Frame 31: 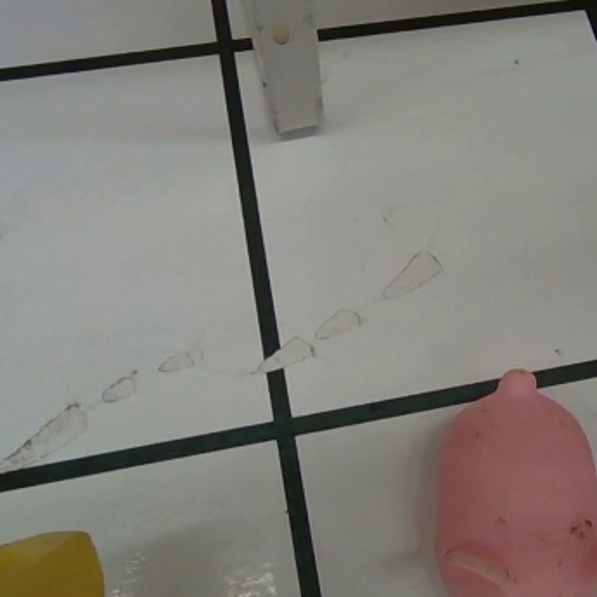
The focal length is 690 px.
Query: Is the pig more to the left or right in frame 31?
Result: right
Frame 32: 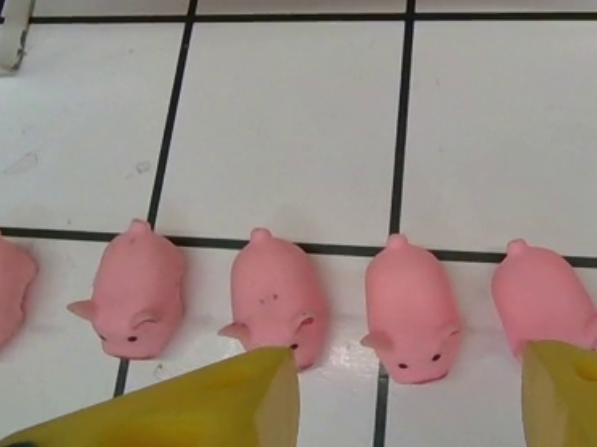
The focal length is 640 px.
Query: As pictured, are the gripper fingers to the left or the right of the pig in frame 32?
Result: right
